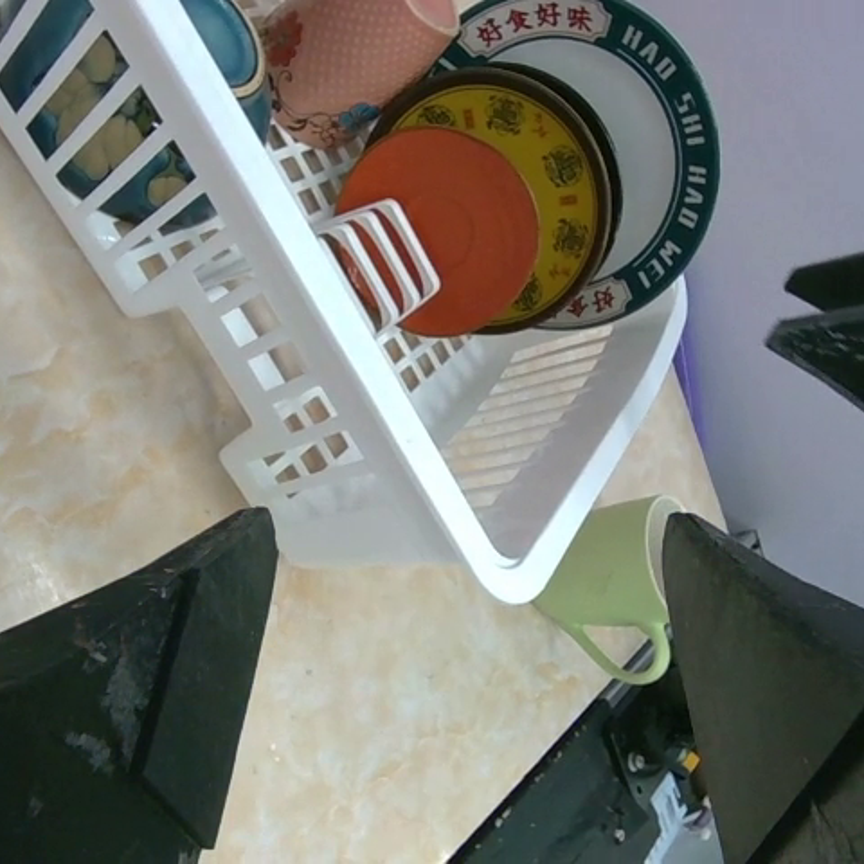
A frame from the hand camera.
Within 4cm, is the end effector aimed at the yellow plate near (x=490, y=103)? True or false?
false
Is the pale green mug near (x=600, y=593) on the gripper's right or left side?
Right for the pale green mug near (x=600, y=593).
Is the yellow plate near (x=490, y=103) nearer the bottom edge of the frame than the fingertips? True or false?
False.
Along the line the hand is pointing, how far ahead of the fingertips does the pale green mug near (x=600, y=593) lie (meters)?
0.161m forward.
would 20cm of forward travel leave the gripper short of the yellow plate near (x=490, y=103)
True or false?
true
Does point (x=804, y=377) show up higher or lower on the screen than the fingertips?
In the picture, point (x=804, y=377) appears higher than the fingertips.
